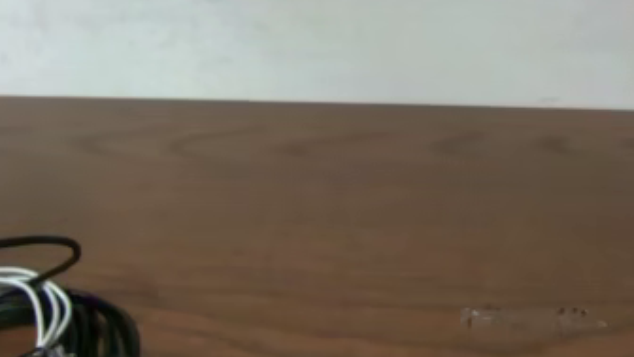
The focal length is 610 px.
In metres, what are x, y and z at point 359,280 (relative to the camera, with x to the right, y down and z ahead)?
(0.027, 0.064, 0.380)

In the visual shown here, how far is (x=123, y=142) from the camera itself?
575 mm

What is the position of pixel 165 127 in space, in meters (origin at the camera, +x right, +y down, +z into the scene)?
(-0.143, -0.048, 0.598)

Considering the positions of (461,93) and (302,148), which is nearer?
(302,148)

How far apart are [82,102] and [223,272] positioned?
35.3 cm

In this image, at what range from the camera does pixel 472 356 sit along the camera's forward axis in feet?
1.047

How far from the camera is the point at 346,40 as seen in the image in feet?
1.919

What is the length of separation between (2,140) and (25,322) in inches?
11.42

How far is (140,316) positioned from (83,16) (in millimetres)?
381

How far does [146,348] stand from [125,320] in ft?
0.077

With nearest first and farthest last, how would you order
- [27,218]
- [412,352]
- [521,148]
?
[412,352] < [27,218] < [521,148]

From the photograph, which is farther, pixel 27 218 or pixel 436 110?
pixel 436 110

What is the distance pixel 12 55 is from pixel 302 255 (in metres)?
0.447

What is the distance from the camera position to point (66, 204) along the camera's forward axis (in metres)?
0.486

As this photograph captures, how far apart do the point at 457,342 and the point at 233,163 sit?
10.55 inches

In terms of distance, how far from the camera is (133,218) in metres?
0.463

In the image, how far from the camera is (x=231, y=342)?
343 millimetres

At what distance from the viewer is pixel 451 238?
16.16 inches

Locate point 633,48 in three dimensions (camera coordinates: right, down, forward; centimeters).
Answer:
(28.6, -11.8, 53.3)

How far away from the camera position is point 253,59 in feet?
2.016

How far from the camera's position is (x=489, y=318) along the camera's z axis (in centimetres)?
34.2

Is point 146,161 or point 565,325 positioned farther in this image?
point 146,161

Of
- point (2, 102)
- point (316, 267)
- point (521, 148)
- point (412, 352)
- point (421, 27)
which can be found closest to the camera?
point (412, 352)
